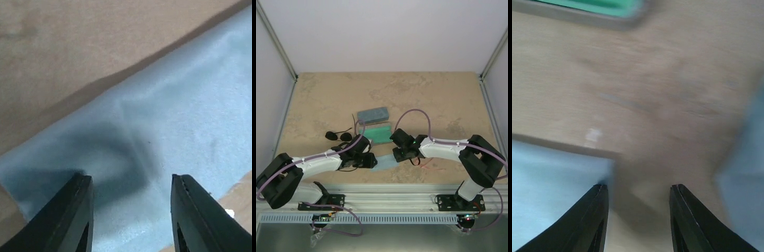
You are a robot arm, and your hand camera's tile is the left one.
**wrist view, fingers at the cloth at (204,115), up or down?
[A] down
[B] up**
B

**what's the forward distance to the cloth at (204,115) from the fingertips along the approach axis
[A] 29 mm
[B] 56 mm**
A

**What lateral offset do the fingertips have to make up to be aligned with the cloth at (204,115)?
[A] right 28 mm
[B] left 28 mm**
A

